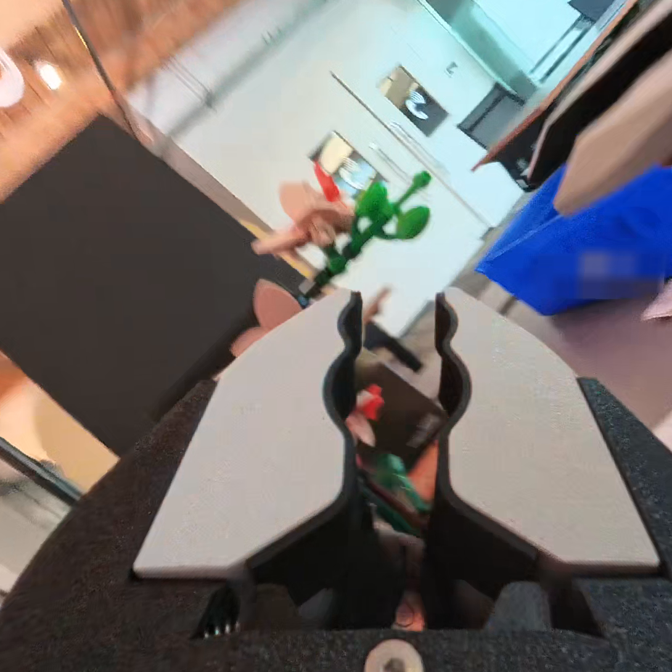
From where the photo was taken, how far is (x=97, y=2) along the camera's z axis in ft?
12.171

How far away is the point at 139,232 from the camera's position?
63.0cm

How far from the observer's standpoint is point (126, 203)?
0.642 m

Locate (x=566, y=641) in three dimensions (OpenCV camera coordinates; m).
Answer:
(0.024, 0.032, 0.050)

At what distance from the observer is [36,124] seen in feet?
13.442

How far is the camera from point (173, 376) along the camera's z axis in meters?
0.585

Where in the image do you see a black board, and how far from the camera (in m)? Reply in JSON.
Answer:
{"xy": [91, 268], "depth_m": 0.624}

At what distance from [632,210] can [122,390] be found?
21.25 inches

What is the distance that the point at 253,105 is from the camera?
16.514 feet

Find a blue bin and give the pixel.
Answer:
(629, 243)

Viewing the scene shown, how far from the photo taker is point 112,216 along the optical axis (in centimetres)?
63.8

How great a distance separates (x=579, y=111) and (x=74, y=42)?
15.295 feet

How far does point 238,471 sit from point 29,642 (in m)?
0.030

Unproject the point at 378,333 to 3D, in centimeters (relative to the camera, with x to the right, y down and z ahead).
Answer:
(19.5, -1.2, 207.3)

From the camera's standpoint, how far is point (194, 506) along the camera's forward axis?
0.074 meters
